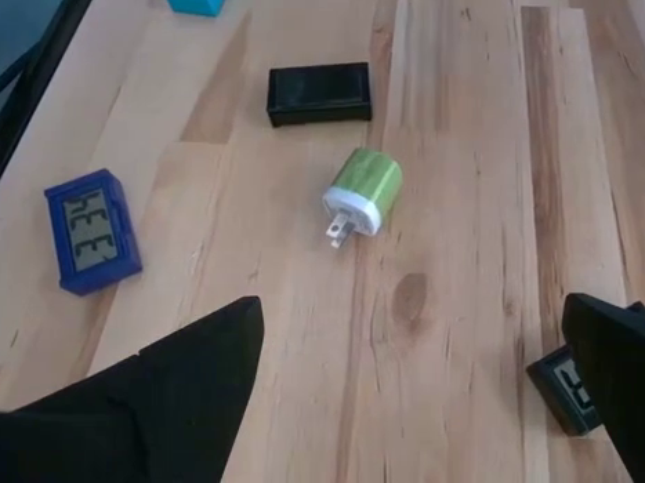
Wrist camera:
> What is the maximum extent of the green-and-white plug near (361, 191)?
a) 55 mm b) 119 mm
a) 55 mm
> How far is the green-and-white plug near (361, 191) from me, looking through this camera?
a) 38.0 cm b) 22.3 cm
b) 22.3 cm
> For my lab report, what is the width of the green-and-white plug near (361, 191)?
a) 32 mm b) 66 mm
a) 32 mm
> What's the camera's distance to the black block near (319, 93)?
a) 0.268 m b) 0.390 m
a) 0.268 m
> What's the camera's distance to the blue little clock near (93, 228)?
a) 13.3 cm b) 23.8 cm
b) 23.8 cm
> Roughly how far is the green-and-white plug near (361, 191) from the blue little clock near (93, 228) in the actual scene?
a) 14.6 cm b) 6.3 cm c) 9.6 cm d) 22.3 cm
a) 14.6 cm
